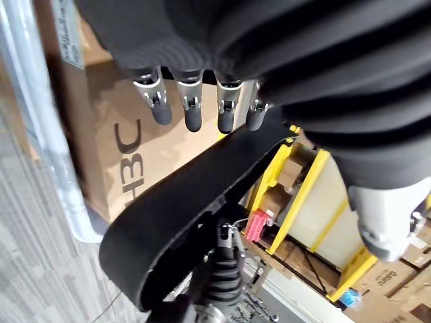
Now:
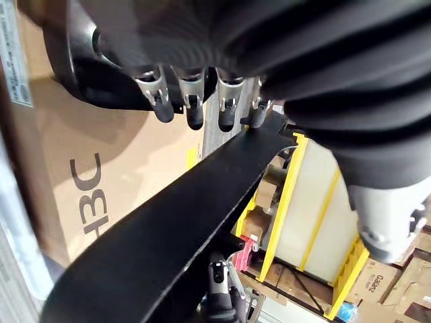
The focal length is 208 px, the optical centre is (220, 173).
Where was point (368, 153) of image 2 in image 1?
on the gripper
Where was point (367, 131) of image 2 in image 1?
on the gripper
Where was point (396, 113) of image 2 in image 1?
on the gripper
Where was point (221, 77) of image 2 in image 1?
on the gripper
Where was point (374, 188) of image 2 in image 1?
on the gripper
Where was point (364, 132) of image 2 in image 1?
on the gripper
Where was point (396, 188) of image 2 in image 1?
on the gripper
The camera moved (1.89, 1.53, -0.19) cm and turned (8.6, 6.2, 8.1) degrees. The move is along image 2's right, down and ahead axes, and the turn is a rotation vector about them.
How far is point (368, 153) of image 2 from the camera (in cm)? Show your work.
Same point in image 1: it moves with the camera, so can't triangulate
Depth by eye ≈ 6.2 cm
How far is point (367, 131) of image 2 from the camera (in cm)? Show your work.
Same point in image 1: it moves with the camera, so can't triangulate
Depth by eye ≈ 6.0 cm
